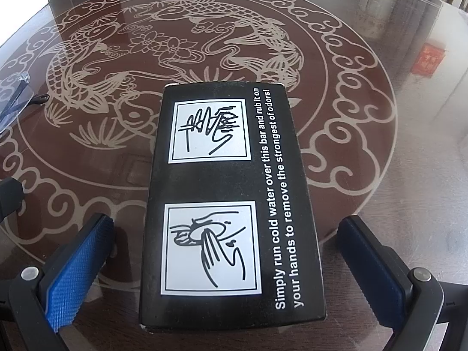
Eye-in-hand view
Find the true width of the black box. (Unit: m) Leave out the unit.
Answer:
0.054
Estimate depth: the black box. (Unit: m) Leave out the unit.
Answer:
0.074
